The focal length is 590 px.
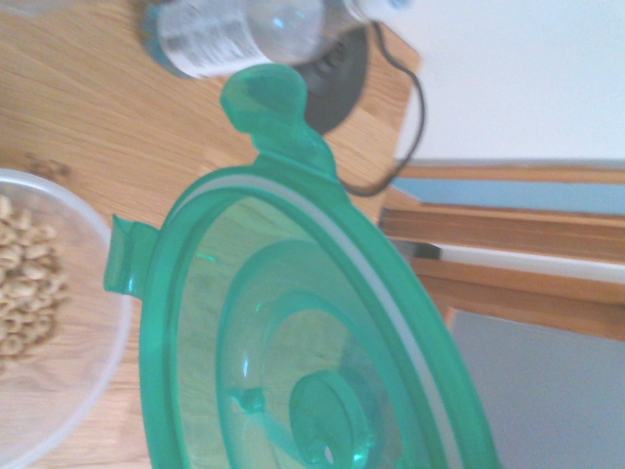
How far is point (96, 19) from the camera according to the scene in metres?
0.381

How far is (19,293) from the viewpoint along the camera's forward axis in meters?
0.340

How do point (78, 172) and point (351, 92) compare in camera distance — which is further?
point (351, 92)

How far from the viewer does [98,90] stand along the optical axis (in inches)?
15.51

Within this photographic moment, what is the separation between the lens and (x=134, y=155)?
41.7 cm

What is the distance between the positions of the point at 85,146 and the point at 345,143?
26.1 centimetres

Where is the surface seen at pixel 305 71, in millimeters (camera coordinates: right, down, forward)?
(-8, -138, 519)

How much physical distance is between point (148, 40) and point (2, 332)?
0.682 feet

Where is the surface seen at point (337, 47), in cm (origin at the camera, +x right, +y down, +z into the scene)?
(2.0, -15.9, 52.1)

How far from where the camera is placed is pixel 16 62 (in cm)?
34.9

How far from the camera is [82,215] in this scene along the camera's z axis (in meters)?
0.359

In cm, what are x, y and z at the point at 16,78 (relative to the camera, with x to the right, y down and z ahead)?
(-17.4, -8.8, 35.0)

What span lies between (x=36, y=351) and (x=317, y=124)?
11.89 inches

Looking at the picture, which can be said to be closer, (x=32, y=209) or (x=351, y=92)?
(x=32, y=209)

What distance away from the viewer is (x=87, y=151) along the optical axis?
39.6 cm

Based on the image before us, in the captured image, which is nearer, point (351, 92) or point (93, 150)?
point (93, 150)

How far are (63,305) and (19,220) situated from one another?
6.4 centimetres

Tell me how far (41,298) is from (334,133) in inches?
12.13

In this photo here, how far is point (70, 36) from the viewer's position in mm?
371

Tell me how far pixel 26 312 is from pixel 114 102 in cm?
15.0

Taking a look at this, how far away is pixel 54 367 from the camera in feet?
1.227
